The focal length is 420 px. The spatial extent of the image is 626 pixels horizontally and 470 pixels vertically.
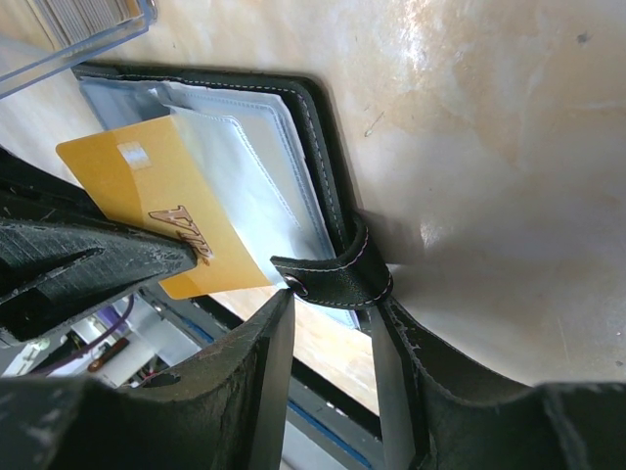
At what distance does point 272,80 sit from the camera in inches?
4.27

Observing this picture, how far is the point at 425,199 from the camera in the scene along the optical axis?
0.103 meters

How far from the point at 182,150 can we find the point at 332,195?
6.4 centimetres

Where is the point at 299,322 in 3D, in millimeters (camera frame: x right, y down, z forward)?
(-7, 46, 225)

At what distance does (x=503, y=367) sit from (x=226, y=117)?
11.2cm

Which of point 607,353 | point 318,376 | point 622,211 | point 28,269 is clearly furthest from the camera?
point 318,376

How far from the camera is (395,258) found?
12.8 centimetres

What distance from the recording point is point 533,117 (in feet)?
0.237

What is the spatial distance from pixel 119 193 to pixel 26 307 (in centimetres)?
6.8

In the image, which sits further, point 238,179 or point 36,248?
point 36,248

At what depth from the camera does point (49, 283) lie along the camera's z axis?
0.604 ft

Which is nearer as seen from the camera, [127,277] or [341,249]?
[341,249]

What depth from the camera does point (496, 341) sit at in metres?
0.119

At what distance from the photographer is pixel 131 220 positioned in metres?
0.178

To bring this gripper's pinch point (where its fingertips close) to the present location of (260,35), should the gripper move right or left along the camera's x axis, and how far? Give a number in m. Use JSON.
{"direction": "left", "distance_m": 0.020}

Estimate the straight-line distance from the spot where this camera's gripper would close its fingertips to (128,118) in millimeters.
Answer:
109

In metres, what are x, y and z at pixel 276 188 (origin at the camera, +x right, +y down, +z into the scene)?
(-0.011, -0.014, 0.132)

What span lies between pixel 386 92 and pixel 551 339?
74 millimetres

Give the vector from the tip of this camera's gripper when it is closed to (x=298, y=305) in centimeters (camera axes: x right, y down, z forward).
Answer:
(-1.4, 1.3, 6.1)

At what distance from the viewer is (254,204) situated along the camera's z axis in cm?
14.8

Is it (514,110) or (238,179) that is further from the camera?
(238,179)

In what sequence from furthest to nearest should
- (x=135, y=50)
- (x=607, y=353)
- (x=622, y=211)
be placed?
(x=135, y=50) → (x=607, y=353) → (x=622, y=211)

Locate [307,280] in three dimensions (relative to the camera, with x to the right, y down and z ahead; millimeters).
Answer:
(-1, 15, 136)

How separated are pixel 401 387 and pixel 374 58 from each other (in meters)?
0.067

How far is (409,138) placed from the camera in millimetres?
95

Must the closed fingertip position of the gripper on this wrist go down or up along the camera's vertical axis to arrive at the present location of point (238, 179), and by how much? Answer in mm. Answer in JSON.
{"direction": "up", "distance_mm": 40}

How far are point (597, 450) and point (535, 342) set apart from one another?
89 millimetres
